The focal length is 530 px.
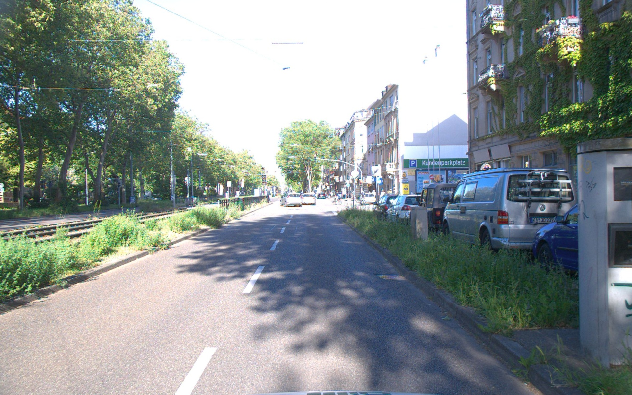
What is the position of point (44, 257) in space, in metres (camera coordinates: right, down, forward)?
(-4.07, 0.89, 7.84)

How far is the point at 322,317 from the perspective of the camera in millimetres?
6821

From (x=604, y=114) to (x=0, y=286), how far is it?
71.4 ft

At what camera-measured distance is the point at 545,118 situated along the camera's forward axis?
26.7m

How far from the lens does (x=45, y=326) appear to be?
19.8ft

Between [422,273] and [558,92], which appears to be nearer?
[422,273]

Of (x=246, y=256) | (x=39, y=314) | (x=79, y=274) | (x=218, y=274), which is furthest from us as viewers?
(x=246, y=256)

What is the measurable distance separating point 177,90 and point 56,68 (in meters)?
29.0

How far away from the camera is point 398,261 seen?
1182 cm

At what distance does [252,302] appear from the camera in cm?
760

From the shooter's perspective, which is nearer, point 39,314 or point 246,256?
point 39,314

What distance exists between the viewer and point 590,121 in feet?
73.4

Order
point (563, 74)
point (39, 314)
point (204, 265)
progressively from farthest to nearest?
point (563, 74) > point (204, 265) > point (39, 314)

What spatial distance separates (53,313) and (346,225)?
19568 millimetres

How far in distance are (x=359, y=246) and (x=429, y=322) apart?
30.8 feet

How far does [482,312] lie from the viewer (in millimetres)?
6230

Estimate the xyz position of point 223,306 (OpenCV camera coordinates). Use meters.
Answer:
(-1.33, 1.46, 7.23)

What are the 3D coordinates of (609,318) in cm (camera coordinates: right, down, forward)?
(232, 95, 428)

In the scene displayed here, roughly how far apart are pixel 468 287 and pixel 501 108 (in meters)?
28.1

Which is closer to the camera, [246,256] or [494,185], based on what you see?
[494,185]

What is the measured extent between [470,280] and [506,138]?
1054 inches

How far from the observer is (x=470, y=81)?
3824 cm

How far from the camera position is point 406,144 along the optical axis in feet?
213
